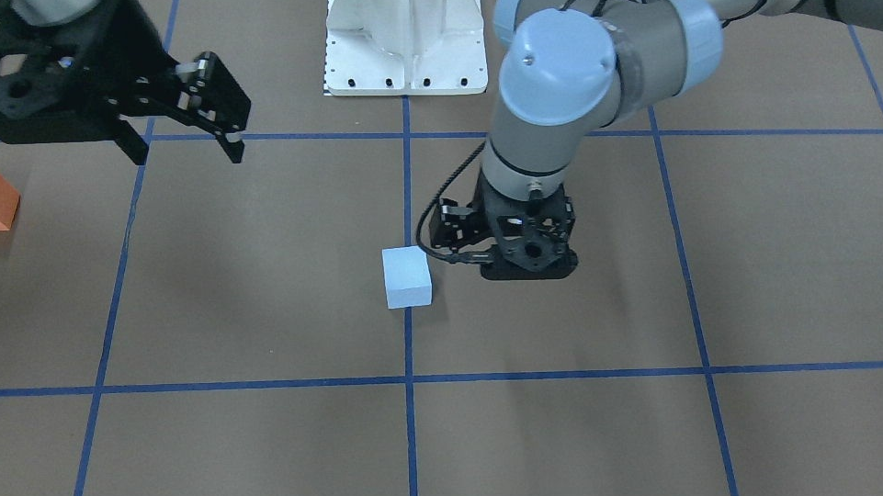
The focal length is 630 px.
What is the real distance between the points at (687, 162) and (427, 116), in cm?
42.0
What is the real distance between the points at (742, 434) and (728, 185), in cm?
39.2
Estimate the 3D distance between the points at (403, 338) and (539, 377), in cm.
18.9
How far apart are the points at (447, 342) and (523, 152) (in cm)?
39.9
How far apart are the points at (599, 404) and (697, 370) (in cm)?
14.6
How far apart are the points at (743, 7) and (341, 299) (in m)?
0.596
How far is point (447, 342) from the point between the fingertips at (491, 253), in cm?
17.0
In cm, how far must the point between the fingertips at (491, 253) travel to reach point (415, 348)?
19.0
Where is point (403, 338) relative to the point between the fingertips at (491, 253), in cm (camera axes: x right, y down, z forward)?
-11.1, 10.5, 12.1
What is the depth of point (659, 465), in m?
0.805
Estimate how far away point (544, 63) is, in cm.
43.3
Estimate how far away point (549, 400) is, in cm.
83.3
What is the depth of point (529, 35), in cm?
44.1
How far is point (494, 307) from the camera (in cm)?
88.1
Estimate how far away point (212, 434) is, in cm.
79.1
